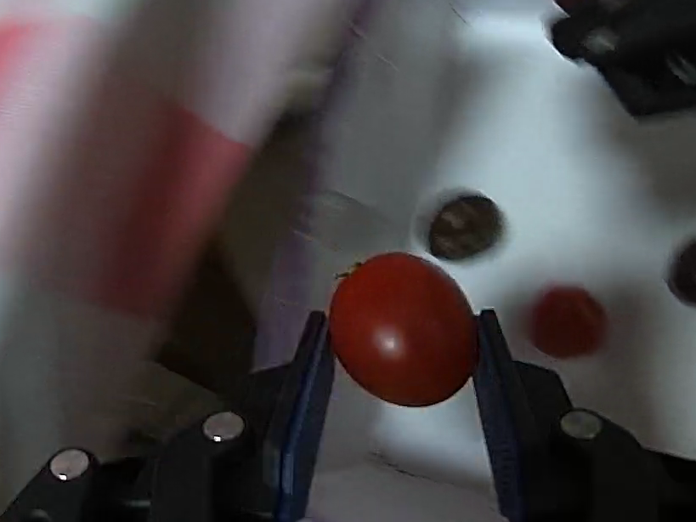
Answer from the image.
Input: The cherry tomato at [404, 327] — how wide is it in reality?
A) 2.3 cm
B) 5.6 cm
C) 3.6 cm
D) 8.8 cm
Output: C) 3.6 cm
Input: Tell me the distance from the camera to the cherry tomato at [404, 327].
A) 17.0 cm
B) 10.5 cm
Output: B) 10.5 cm
